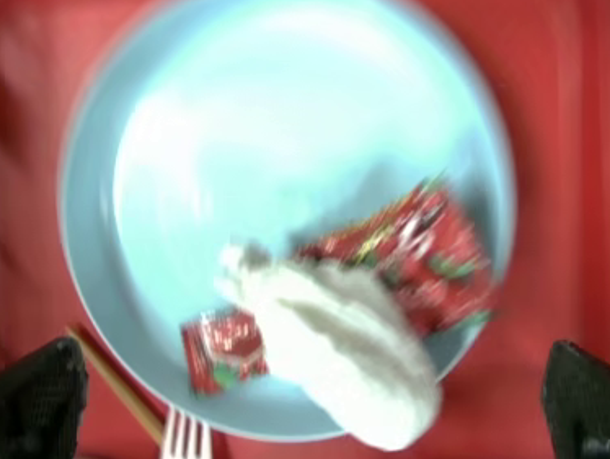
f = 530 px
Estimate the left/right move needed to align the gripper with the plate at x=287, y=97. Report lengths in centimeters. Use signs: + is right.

-1.1

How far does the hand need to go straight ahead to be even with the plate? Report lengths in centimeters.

14.3

